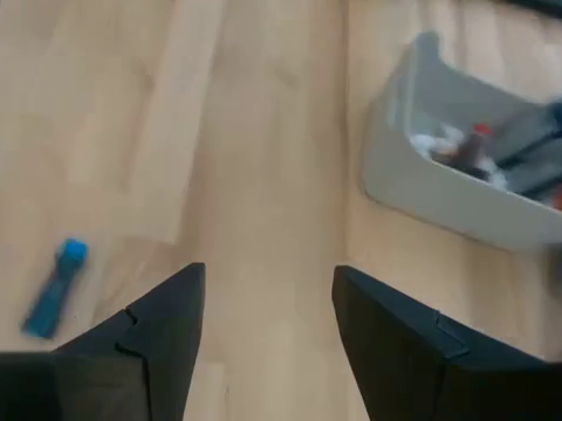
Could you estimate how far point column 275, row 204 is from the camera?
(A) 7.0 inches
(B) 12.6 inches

(B) 12.6 inches

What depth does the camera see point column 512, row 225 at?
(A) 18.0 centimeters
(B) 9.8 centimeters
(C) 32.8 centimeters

(C) 32.8 centimeters

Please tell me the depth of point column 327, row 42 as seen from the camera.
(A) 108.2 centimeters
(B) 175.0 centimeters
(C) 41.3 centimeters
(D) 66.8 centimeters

(C) 41.3 centimeters

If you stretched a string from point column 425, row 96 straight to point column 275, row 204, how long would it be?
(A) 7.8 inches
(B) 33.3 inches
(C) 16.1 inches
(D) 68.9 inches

(A) 7.8 inches

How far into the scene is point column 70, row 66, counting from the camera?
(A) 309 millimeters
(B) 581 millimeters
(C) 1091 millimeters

(A) 309 millimeters

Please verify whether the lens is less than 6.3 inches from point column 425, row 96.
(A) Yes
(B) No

(B) No

